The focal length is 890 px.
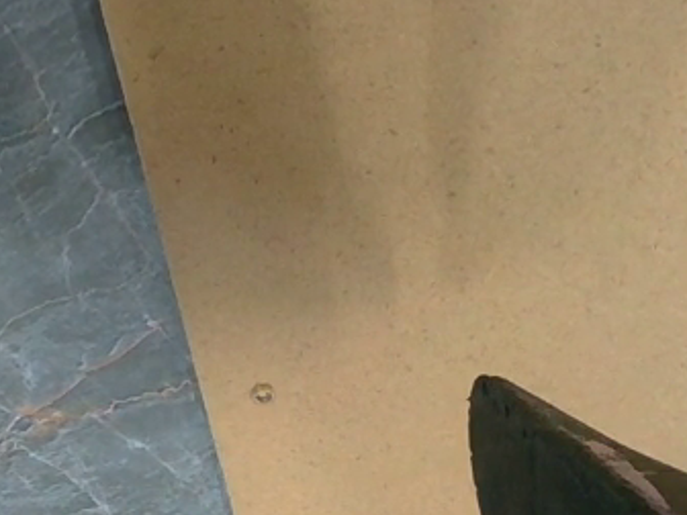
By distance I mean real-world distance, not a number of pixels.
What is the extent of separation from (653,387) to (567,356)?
2.3 centimetres

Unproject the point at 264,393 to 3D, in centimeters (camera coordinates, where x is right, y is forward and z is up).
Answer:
(-1.7, 18.2, -2.8)

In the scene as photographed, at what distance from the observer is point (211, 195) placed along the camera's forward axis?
0.508 feet

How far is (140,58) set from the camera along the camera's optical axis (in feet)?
0.46

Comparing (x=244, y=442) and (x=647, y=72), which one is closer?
(x=647, y=72)

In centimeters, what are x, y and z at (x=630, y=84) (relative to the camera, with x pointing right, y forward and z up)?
(4.8, 15.8, 2.9)

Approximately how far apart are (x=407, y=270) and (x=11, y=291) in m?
0.08

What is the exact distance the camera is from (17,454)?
0.19 m

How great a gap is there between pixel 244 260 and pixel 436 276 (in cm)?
3.7

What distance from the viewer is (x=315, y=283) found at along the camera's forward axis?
6.73 inches

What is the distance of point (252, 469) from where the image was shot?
0.19 meters

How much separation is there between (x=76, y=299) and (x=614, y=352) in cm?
11.0

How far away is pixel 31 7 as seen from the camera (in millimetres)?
136

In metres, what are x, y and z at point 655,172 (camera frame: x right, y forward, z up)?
(0.055, 0.168, 0.015)

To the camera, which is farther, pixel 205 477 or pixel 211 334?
pixel 205 477

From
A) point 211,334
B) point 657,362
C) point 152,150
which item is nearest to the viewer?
point 152,150

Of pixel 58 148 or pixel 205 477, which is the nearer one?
pixel 58 148

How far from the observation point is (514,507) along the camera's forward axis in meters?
0.13

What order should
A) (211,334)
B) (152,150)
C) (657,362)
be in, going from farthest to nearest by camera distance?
(657,362) → (211,334) → (152,150)

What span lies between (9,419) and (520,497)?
0.11 metres

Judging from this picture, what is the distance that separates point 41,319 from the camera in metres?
0.17

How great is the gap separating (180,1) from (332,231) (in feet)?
0.17

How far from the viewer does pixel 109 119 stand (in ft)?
0.49
